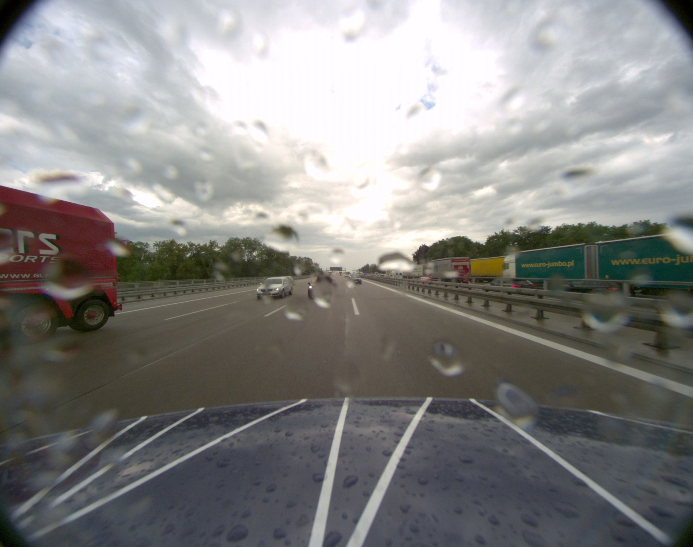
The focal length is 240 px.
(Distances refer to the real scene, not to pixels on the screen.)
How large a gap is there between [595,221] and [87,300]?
8476 cm

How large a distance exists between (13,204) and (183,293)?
20.0 m

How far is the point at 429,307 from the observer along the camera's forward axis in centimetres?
1095

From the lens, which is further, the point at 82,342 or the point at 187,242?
the point at 187,242

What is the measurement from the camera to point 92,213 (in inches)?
317

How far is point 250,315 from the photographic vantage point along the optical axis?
10.5 meters

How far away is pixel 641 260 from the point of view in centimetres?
1547

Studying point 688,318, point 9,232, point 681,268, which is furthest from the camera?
point 681,268

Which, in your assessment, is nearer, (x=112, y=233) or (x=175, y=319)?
(x=112, y=233)

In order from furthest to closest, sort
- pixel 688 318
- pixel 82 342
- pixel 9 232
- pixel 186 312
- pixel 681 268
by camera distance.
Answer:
pixel 681 268
pixel 186 312
pixel 82 342
pixel 9 232
pixel 688 318

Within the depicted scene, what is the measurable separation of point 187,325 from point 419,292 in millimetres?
14021

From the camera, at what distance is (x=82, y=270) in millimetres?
7296

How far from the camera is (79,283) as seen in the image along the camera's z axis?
23.6 feet

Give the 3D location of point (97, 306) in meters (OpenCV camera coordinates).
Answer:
(-7.90, 0.95, 7.67)

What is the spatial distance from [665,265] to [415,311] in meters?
16.5

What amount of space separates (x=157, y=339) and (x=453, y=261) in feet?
110

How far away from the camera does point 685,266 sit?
44.2ft

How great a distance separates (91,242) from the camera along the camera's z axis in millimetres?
7586

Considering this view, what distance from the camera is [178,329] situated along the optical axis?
7.96 metres

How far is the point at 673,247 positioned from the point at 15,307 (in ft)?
91.4

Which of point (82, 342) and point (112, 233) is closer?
point (82, 342)

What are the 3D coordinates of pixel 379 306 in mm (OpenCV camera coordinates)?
(1542, 1481, 11845)

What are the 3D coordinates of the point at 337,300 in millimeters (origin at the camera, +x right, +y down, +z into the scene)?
(-613, 1510, 14976)
